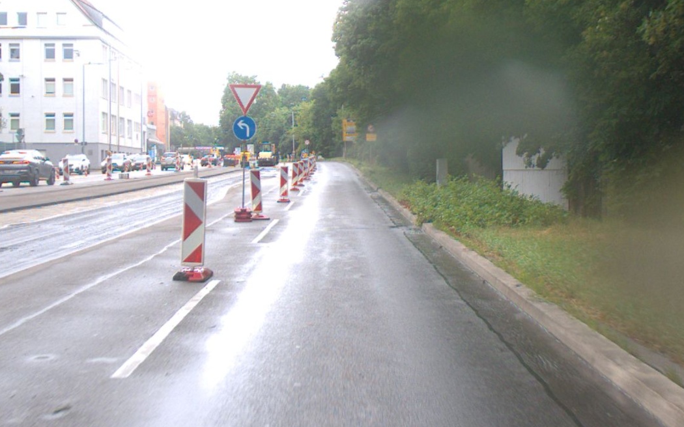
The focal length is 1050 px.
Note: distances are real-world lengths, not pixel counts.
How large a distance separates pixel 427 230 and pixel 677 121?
18.5 feet

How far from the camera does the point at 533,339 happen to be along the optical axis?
30.1 feet

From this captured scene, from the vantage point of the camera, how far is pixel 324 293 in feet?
39.7

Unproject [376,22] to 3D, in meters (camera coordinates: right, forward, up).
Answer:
(1.65, 50.29, 8.77)

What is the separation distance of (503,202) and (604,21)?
6.07 meters

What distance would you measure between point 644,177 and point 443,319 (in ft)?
37.6

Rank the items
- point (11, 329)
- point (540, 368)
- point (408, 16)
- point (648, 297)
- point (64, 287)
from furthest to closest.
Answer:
point (408, 16) → point (64, 287) → point (648, 297) → point (11, 329) → point (540, 368)

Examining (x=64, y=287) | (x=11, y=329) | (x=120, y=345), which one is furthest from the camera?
(x=64, y=287)

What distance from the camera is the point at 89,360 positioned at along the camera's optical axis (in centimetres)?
808

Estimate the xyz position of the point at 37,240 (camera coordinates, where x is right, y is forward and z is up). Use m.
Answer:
(-5.65, 19.74, -0.47)

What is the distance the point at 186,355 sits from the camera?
326 inches

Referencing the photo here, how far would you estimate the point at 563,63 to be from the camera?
20.3 m

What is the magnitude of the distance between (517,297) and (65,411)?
20.3ft

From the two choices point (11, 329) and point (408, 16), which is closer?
point (11, 329)

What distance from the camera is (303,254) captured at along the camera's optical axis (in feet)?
55.9

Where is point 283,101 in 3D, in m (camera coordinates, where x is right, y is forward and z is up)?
(-1.48, 26.63, 2.72)

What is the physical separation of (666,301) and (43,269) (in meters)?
8.54

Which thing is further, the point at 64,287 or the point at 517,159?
the point at 517,159

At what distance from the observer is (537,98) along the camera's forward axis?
25.0 m

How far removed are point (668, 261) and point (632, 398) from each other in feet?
16.9

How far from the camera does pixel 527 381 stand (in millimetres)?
7483

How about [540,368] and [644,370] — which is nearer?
[644,370]

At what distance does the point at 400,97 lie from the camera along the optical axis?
51261 millimetres
